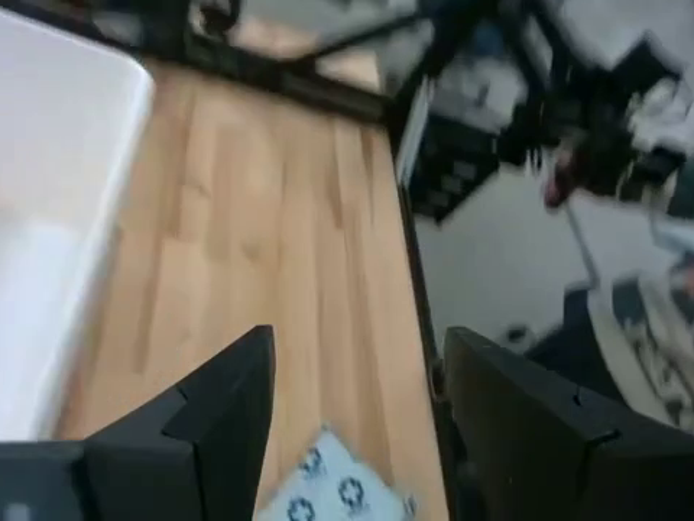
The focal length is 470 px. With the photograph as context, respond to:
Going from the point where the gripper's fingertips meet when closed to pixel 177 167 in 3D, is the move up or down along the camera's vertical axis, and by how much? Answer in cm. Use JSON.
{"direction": "up", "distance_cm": 15.5}

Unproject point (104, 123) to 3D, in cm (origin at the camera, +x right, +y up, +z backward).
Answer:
(-20.6, 11.6, -38.5)

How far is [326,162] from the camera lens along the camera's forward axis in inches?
32.57

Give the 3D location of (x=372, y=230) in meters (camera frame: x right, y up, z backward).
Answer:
(0.040, 0.049, -0.778)

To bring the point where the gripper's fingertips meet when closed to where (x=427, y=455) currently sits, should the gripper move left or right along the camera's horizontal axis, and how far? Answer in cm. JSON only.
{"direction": "right", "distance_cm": 8.6}

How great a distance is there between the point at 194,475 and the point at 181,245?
57.1cm

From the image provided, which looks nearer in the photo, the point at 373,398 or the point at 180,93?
the point at 373,398

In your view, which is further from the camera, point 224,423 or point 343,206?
point 343,206

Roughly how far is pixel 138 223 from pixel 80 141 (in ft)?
0.64

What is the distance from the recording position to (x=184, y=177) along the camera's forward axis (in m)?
0.66

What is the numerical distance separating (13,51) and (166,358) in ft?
1.02

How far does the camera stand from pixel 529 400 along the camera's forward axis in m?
0.07

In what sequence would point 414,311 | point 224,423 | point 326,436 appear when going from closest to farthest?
point 224,423 → point 326,436 → point 414,311

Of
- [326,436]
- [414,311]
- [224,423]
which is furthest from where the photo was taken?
[414,311]

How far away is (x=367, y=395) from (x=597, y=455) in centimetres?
49.5

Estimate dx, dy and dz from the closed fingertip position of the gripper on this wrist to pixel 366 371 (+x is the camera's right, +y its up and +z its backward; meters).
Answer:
(0.018, -0.110, -0.442)

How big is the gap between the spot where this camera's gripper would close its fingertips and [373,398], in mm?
450

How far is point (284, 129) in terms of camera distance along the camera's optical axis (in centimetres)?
82.6

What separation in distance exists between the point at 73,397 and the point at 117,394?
4.0 centimetres

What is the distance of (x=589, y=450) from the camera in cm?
5.9

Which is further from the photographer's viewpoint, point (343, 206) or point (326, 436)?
point (343, 206)

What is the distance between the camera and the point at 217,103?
78.5 centimetres

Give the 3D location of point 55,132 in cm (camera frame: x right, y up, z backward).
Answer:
(-25.3, 11.1, -38.9)

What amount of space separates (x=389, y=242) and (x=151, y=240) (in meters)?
0.38

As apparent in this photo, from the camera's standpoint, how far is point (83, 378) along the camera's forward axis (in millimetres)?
442

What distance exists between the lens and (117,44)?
700mm

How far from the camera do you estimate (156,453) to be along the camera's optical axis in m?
0.05
